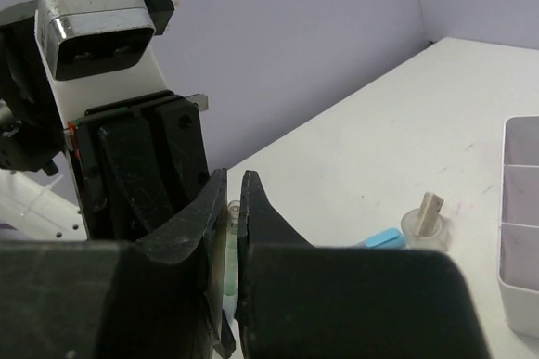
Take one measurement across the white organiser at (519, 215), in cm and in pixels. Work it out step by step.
True span ≈ 19.3 cm
Edge pixels: (518, 117), (518, 332)
Span in the image = 332 - 117 = 215 px
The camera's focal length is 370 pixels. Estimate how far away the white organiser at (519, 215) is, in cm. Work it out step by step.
Depth = focal length * true span / span in the image = 370 * 19.3 / 215 = 33.2 cm
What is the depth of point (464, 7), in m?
0.713
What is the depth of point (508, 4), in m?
0.627
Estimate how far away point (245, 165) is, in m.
0.702
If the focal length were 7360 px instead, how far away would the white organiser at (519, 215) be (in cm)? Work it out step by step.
Depth = focal length * true span / span in the image = 7360 * 19.3 / 215 = 660.7 cm
